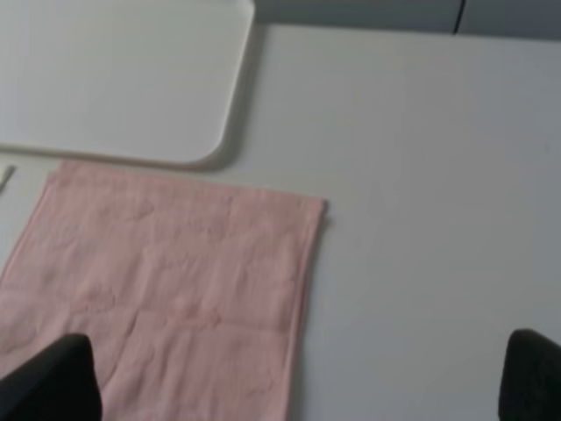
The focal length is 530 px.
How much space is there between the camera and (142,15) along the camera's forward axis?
23.98 inches

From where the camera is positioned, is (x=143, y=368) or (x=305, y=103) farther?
(x=305, y=103)

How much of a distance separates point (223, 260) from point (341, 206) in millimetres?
115

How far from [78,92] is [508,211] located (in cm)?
42.8

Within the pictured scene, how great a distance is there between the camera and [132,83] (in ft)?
1.81

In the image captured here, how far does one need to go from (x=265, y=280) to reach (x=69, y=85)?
0.30 meters

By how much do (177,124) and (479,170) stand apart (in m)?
0.29

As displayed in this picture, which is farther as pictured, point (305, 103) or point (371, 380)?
point (305, 103)

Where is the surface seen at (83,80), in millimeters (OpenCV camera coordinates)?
(-204, -136, 552)

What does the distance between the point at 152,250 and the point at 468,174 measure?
0.959ft

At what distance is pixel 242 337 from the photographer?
40.4 cm

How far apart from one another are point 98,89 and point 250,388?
0.34 meters

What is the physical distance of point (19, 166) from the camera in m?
0.49

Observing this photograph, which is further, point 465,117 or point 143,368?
point 465,117

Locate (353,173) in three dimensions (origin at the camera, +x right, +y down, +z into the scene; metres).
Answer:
(0.065, -0.037, 0.492)

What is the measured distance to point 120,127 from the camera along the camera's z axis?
0.52 meters

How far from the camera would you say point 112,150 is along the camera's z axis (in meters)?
0.50

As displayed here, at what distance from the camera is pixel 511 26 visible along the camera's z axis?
62.4 cm

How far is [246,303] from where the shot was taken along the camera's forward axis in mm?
419

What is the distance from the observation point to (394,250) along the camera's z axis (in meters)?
0.45

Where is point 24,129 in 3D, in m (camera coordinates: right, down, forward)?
(-0.246, -0.079, 0.513)
